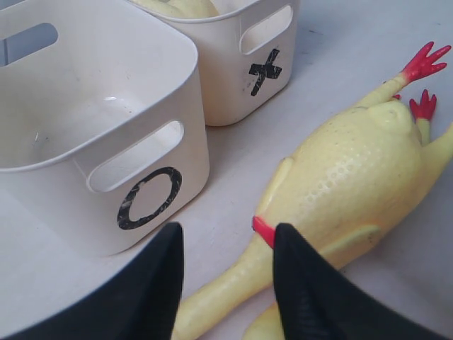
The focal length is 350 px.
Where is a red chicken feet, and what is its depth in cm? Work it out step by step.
Pixel: (420, 67)
Edges: (420, 49), (434, 72)
Apparent size = sqrt((434 - 420)**2 + (72 - 49)**2) = 27 px
Real size ~ 2.3 cm
Depth = focal length * real size / apparent size = 350 * 2.3 / 27 = 29.8 cm
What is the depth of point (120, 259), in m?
0.319
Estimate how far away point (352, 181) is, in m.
0.215
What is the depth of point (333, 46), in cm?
51.0
